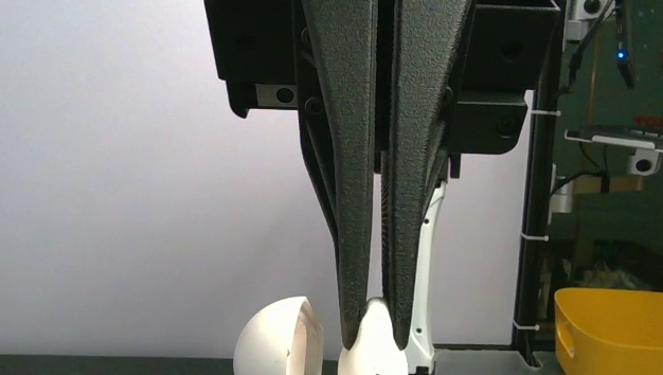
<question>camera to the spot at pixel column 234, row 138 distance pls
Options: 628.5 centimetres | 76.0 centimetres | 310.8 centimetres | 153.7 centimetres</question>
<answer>76.0 centimetres</answer>
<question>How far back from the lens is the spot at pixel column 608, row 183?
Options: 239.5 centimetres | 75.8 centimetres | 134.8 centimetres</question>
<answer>75.8 centimetres</answer>
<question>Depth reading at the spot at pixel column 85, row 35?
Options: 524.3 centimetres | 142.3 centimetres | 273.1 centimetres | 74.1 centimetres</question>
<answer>74.1 centimetres</answer>
